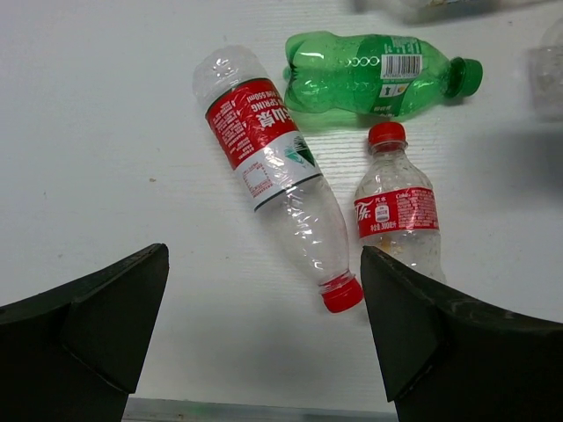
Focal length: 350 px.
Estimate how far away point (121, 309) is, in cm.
10.7
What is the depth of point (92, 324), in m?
0.09
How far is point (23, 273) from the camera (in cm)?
34.3
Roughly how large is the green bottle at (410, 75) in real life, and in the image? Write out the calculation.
Physical span ≈ 15.9 cm
Opposite edges: (285, 70), (481, 79)
Span in the image = √((481 − 285)² + (79 − 70)²) = 196 px
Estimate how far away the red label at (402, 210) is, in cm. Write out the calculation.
Physical span ≈ 5.7 cm
Opposite edges: (356, 215), (434, 207)
Span in the image = √((434 − 356)² + (215 − 207)²) = 78 px
Depth = focal length × physical span ÷ span in the image = 350 × 5.7 ÷ 78 = 25.6 cm
